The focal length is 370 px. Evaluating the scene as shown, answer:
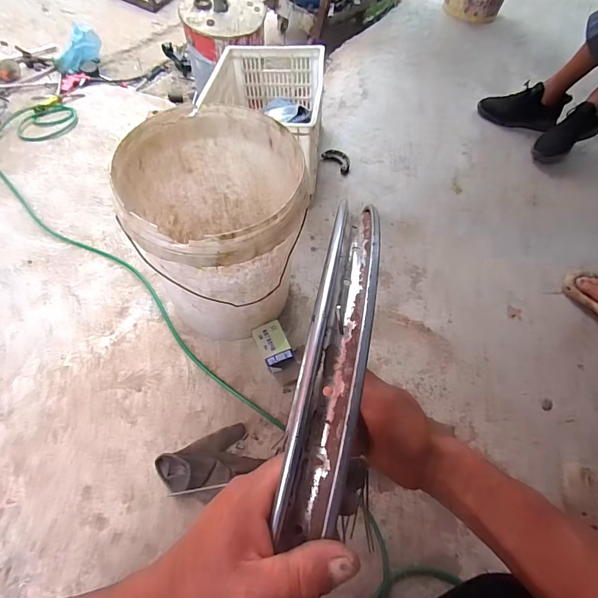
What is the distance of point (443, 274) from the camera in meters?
0.930

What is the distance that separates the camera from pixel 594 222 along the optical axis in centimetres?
110.2

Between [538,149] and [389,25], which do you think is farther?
[389,25]

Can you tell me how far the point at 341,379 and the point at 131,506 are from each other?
1.904 feet

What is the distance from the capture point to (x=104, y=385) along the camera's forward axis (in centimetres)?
73.1

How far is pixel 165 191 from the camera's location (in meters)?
0.721

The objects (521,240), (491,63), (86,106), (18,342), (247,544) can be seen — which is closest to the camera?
(247,544)

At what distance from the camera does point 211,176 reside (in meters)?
0.762

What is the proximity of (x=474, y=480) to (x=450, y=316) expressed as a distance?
64.5cm

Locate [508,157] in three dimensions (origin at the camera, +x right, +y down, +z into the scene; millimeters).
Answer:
(685, -464, 1211)

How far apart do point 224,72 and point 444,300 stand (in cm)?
88.9

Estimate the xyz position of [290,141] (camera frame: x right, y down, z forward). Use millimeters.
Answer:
(-14, -266, 621)

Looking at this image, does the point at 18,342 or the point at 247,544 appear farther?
the point at 18,342

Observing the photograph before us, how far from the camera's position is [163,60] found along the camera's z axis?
1679 mm

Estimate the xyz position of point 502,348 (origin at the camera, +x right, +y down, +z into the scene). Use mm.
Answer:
(466, 113, 843)

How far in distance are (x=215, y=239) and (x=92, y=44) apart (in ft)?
5.048

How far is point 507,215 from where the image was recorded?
1.065 m

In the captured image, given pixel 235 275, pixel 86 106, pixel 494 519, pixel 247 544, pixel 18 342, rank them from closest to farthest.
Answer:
pixel 247 544
pixel 494 519
pixel 235 275
pixel 18 342
pixel 86 106

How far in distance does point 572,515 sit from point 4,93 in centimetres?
209.7

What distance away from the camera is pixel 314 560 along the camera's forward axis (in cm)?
19.9

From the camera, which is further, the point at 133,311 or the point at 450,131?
the point at 450,131

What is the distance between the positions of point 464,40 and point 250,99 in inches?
44.44

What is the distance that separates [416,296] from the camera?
895mm
